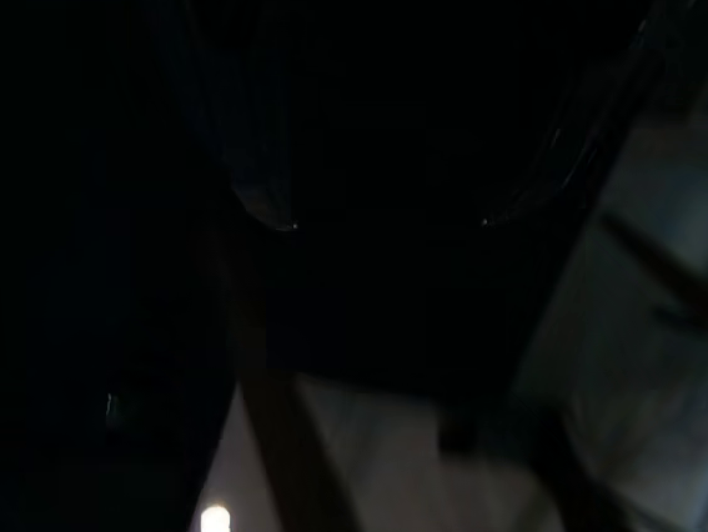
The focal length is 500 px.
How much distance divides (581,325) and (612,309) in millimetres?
65

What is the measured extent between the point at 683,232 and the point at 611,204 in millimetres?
167

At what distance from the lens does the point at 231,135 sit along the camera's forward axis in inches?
3.02

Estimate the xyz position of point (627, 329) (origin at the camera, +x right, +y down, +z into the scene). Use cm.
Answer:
(50.9, 11.8, 91.9)

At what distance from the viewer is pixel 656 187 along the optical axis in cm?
85.5

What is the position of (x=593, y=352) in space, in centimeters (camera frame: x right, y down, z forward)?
(44.7, 16.2, 92.0)

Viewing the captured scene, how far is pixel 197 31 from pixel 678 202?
1004 mm

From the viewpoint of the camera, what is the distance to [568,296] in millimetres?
870

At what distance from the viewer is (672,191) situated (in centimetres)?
86.3

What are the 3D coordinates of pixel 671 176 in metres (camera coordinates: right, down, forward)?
(0.546, -0.154, 0.855)

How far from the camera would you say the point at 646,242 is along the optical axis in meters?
0.860

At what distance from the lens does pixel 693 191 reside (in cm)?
87.1

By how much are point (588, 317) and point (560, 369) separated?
4.26 inches

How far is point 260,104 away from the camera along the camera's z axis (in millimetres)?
74

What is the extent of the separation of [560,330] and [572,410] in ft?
0.576

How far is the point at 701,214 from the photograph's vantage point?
0.884 m

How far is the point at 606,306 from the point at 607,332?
0.055 m

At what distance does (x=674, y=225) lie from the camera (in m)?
0.880
